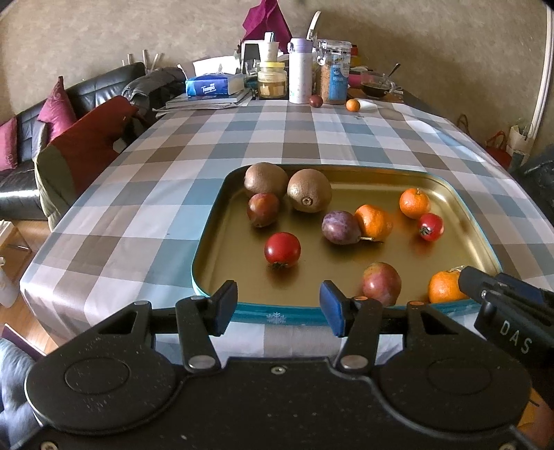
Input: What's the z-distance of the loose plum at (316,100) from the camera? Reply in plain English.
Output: The distance from the camera to the loose plum at (316,100) is 24.5 inches.
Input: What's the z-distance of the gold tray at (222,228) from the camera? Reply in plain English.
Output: The distance from the camera to the gold tray at (222,228) is 11.2 inches.
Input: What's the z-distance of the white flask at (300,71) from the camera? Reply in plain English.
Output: The distance from the camera to the white flask at (300,71) is 23.9 inches.
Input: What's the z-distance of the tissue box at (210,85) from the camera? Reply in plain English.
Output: The distance from the camera to the tissue box at (210,85) is 26.9 inches.
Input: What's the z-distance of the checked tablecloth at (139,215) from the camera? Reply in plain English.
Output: The distance from the camera to the checked tablecloth at (139,215) is 12.4 inches.
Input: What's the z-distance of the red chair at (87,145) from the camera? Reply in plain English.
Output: The distance from the camera to the red chair at (87,145) is 18.0 inches.
